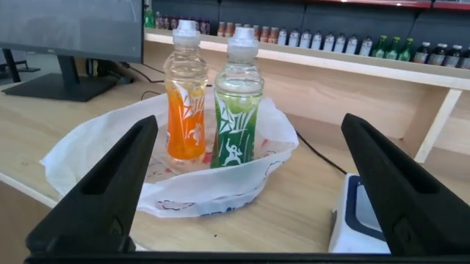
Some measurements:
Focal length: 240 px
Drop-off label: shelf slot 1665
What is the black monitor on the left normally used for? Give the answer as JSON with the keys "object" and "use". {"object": "monitor", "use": "displaying images and information from a computer"}
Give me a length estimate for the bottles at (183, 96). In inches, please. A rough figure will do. 9 inches
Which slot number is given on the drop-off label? 1665
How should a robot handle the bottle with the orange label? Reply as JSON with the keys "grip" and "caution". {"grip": "close the jaws gently around the body of the bottle", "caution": "keep it upright and avoid squeezing hard enough to dent it"}
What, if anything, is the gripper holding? Nothing, it's open and empty
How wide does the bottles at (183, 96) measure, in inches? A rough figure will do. 2 inches
